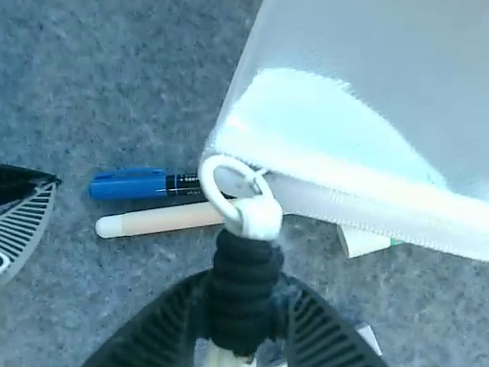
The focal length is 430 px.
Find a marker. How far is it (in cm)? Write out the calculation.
Location: (139, 183)
Edge pixels: (144, 167), (145, 199)
Apparent size = √((145 − 144)² + (199 − 167)²) = 32 px
Real size ≈ 1.6 cm
Depth = focal length × real size / apparent size = 430 × 1.6 / 32 = 21.5 cm
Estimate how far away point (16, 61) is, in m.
0.23
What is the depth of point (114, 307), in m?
0.22
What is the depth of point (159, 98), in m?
0.23
